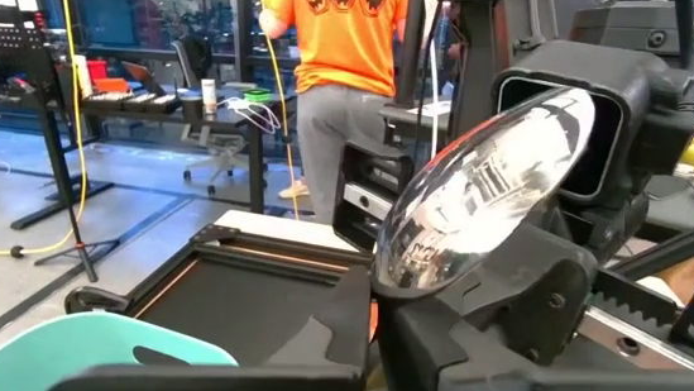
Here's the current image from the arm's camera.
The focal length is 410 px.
> I want the one farther from the camera, the point at (252, 79) or the plain silver spoon at (487, 186).
Between the plain silver spoon at (487, 186) and the point at (252, 79), the one that lies farther from the camera is the point at (252, 79).
> Estimate the distance between the camera and the point at (173, 157).
The camera sees the point at (173, 157) at a depth of 3.57 metres.
> Who's closer to the camera, the point at (223, 179) or the point at (139, 300)?
Between the point at (223, 179) and the point at (139, 300), the lens is nearest to the point at (139, 300).
> what is distance of the point at (596, 177) to the camera
The distance from the camera to the point at (596, 177) comes out to 0.15 metres.
> Work out how far the point at (243, 208) is from the camera's viewpoint.
From the lens, the point at (243, 208) is about 2.74 metres away.
> I'd like the distance from the camera to the point at (469, 279).
The point at (469, 279) has a depth from the camera of 0.14 metres.
